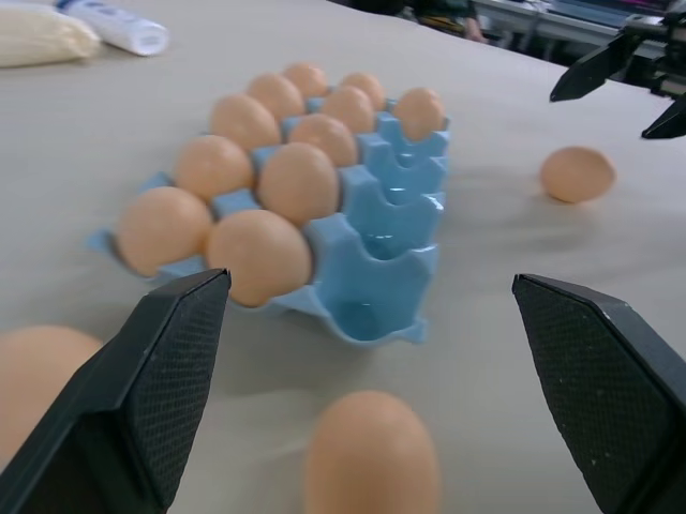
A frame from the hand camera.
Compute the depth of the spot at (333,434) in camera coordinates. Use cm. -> 11.9 centimeters
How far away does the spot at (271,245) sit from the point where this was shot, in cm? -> 16.4 centimeters
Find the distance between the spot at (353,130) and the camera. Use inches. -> 10.5 inches
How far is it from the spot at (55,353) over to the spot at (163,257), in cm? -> 5.7 centimeters
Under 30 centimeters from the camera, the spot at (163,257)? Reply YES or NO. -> YES
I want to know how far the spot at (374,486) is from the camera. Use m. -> 0.110 meters
